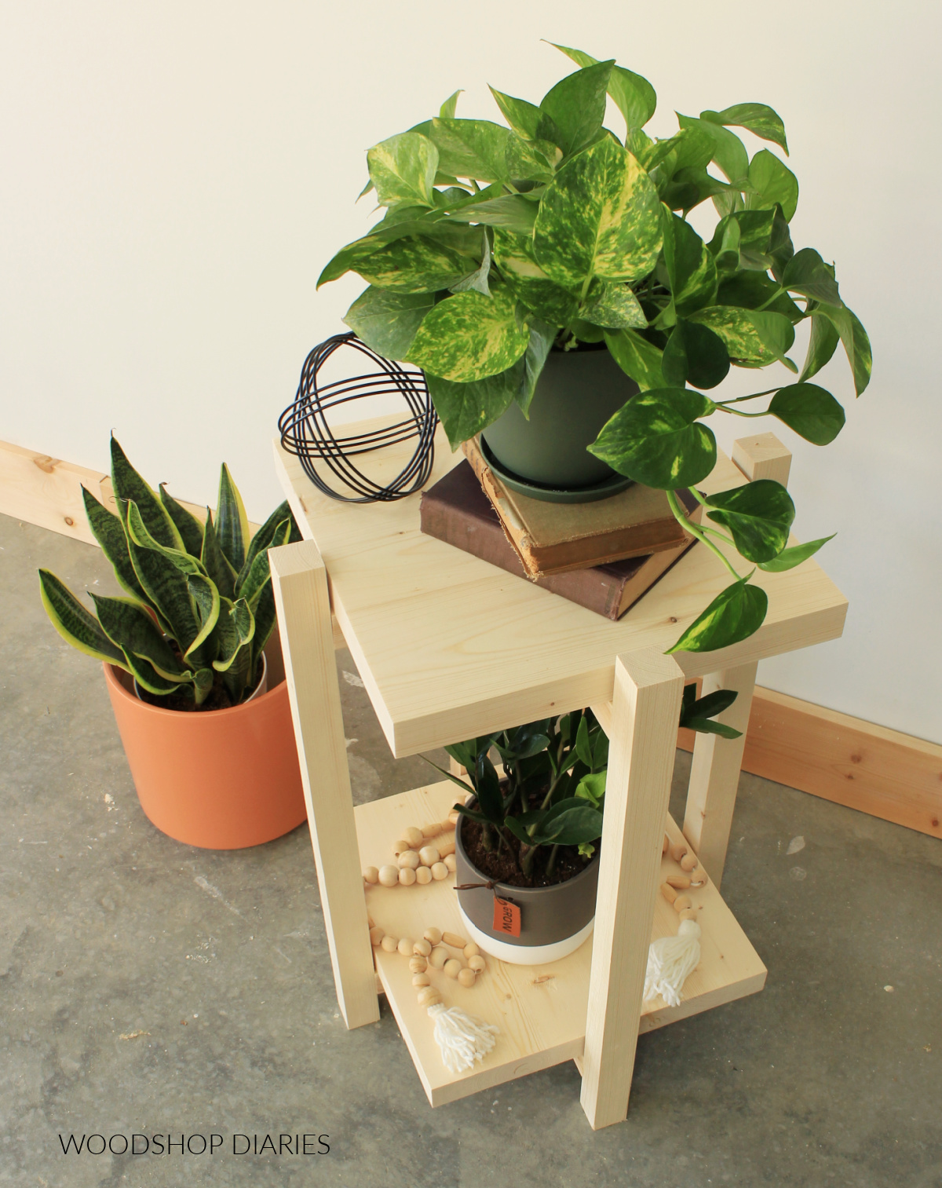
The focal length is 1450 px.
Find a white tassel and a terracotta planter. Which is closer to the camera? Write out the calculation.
White tassel: at (673, 963), depth ≈ 150.0 cm
Terracotta planter: at (212, 766), depth ≈ 167.7 cm
Comparison: 150.0 < 167.7
Closer: white tassel
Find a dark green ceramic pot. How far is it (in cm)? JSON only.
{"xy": [562, 421], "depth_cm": 115.9}
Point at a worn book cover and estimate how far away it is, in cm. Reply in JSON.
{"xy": [492, 546], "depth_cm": 126.0}
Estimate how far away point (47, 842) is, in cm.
180.7
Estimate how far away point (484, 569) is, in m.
1.268
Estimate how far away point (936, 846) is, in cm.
181.9
